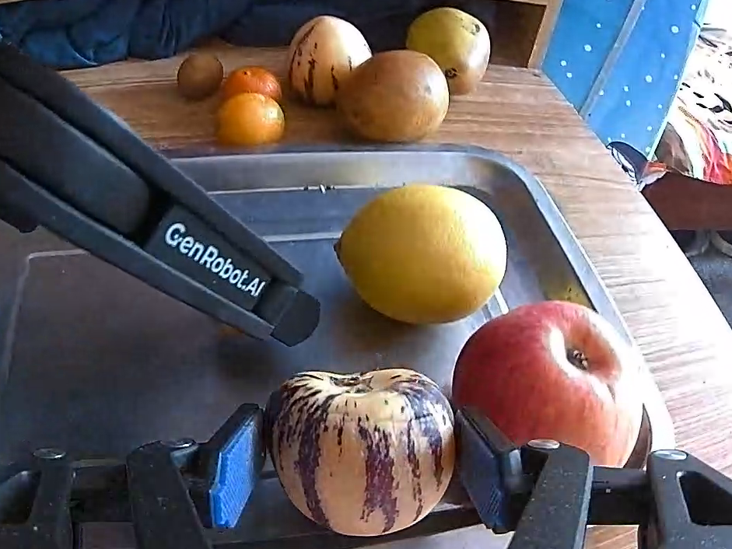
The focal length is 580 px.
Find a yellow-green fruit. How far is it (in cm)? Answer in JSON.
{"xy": [421, 253], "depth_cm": 20.5}
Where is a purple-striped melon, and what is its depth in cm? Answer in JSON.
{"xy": [364, 450], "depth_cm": 11.6}
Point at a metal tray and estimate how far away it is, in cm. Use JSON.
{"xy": [44, 348], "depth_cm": 20.4}
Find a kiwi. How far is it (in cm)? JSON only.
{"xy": [200, 75], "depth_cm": 31.8}
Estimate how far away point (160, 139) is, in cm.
29.9
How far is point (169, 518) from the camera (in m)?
0.070
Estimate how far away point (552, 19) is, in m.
0.389
